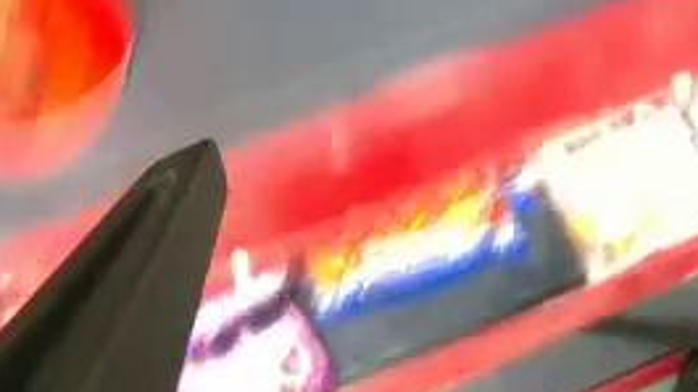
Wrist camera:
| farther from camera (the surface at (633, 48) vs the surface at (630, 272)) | the surface at (630, 272) |
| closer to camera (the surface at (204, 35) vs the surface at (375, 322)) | the surface at (204, 35) |
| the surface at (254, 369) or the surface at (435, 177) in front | the surface at (435, 177) |
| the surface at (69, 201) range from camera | 26.6 centimetres |
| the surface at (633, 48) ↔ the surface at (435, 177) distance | 7.3 centimetres |
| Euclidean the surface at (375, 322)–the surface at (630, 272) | 19.6 centimetres |
